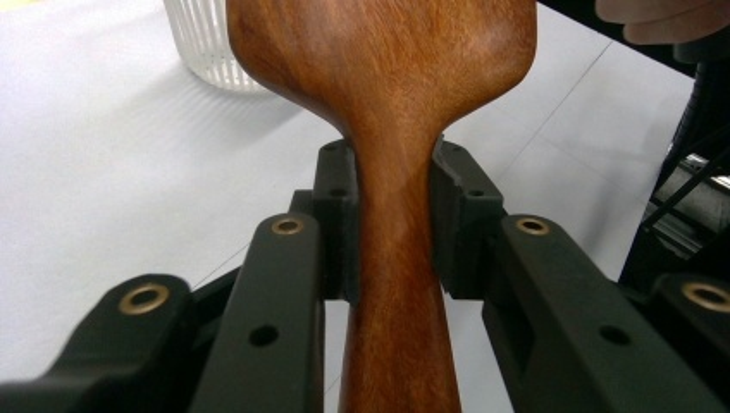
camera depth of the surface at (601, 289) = 6.2 cm
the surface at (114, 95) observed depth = 27.6 cm
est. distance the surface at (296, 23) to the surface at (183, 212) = 18.0 cm
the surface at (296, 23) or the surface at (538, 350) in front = the surface at (538, 350)
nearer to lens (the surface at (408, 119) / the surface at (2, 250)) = the surface at (408, 119)
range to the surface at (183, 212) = 23.5 cm
